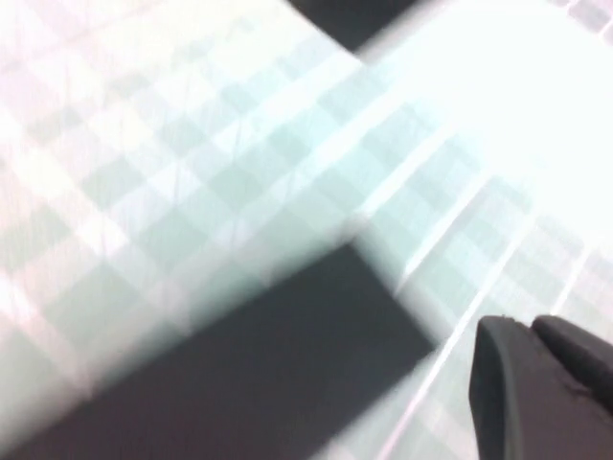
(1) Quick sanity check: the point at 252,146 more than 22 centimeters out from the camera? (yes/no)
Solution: yes
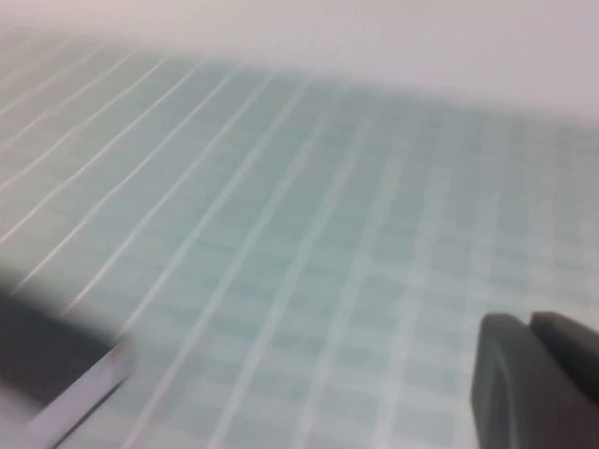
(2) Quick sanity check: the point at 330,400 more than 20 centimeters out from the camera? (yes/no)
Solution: yes
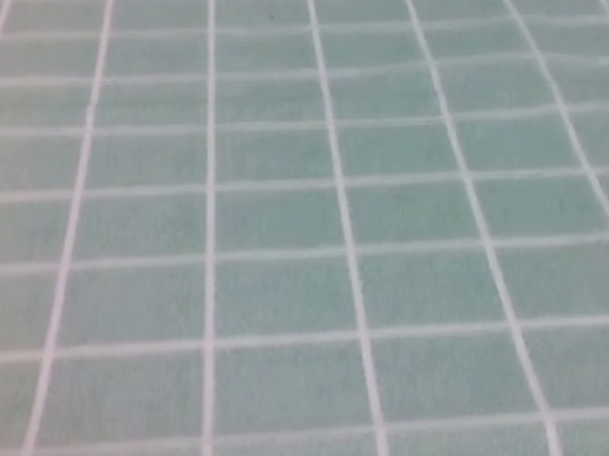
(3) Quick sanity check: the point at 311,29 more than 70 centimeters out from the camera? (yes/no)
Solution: no
